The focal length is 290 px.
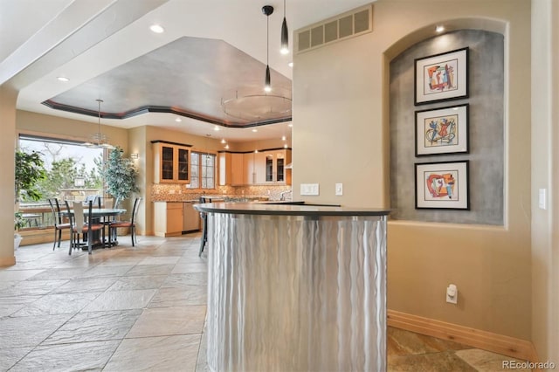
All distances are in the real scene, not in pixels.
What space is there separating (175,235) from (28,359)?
17.9 ft

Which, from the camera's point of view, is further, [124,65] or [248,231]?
[124,65]

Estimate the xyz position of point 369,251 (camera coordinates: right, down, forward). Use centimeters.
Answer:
(50, 37, 163)

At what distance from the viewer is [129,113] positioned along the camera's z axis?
659 centimetres

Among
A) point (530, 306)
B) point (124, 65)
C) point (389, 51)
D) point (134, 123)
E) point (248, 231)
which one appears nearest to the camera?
point (248, 231)

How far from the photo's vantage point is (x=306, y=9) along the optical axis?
9.06 ft

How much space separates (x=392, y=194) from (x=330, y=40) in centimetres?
164

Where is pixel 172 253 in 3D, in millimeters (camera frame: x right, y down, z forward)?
(-1962, 1241, 5344)

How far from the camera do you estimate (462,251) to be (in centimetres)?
230

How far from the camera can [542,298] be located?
1774 millimetres

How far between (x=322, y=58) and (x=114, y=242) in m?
5.53

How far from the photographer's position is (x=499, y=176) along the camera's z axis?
226cm

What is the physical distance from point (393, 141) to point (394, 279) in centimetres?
125

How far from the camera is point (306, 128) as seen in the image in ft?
10.1

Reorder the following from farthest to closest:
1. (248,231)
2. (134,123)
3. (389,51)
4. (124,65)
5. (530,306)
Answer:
(134,123) → (124,65) → (389,51) → (530,306) → (248,231)

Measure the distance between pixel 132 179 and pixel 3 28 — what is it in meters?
4.48

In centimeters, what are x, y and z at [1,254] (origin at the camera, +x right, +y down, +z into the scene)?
(-416, 102, 436)

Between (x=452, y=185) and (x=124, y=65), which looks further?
(x=124, y=65)

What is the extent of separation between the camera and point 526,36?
2.06 m

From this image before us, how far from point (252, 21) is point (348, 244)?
2.36 m

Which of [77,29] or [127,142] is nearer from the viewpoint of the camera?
[77,29]

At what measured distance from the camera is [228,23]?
9.36ft

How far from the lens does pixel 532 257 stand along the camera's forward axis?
2020 millimetres
